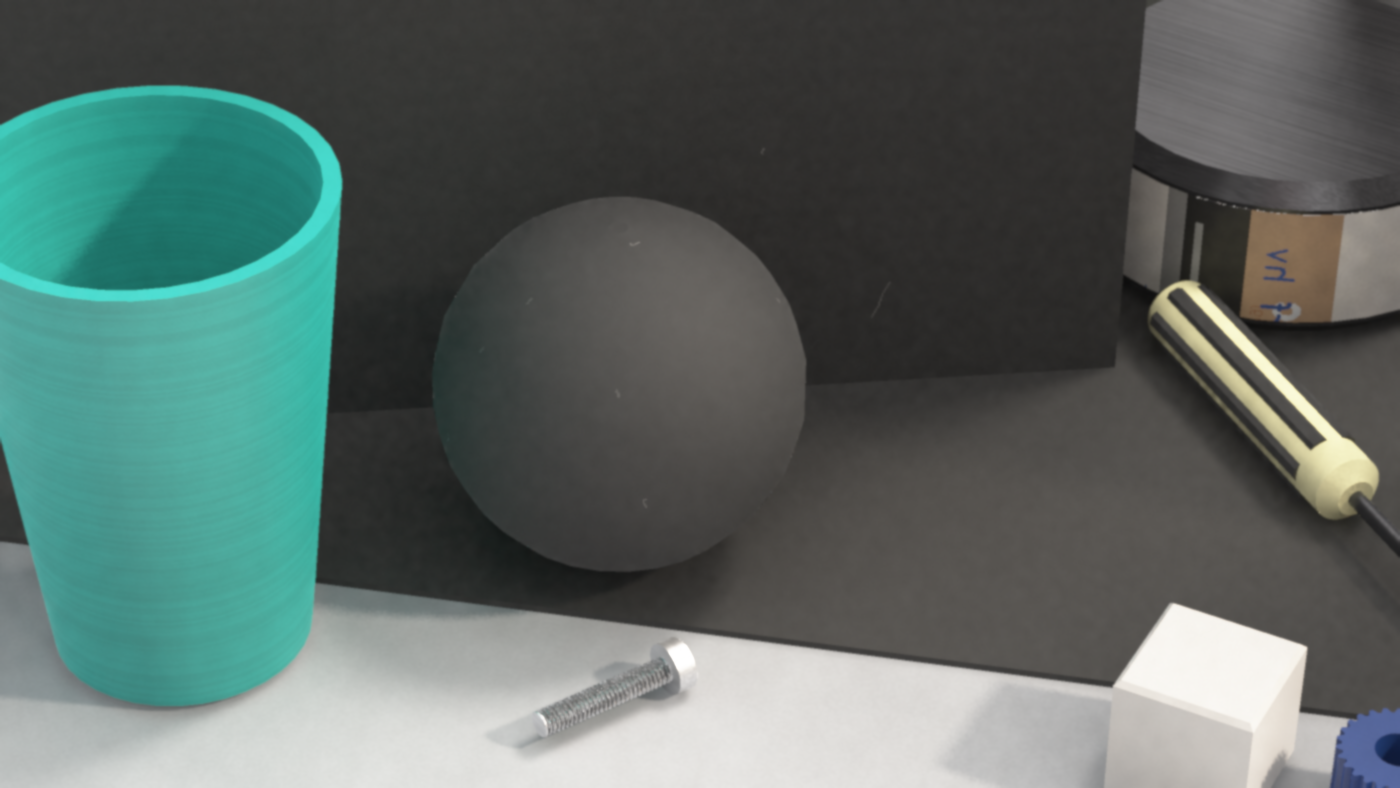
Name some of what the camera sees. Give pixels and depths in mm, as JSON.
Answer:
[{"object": "screwdriver", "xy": [1268, 405], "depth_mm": 702}, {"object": "cup", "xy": [169, 383], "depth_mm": 600}]

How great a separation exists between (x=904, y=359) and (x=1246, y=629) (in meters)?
0.118

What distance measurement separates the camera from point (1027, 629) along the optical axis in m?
0.668

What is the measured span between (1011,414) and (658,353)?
10.6 cm

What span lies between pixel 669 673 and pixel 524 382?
0.057 metres

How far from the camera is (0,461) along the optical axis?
2.317ft

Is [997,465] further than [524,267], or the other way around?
[997,465]

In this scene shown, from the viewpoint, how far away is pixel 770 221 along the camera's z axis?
704mm

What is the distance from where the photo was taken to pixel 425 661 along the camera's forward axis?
2.171ft

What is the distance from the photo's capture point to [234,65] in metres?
0.672

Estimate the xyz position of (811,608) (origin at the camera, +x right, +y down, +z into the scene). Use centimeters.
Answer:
(2.0, 3.8, 67.2)

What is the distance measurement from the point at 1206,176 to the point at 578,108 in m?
0.128

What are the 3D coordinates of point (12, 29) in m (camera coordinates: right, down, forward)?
(-0.121, -0.064, 0.663)

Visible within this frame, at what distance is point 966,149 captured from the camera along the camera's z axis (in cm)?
70.0

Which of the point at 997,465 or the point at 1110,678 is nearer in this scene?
the point at 1110,678

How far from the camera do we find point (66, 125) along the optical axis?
0.636m

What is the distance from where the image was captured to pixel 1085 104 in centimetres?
69.7

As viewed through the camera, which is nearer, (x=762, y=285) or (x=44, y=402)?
(x=44, y=402)
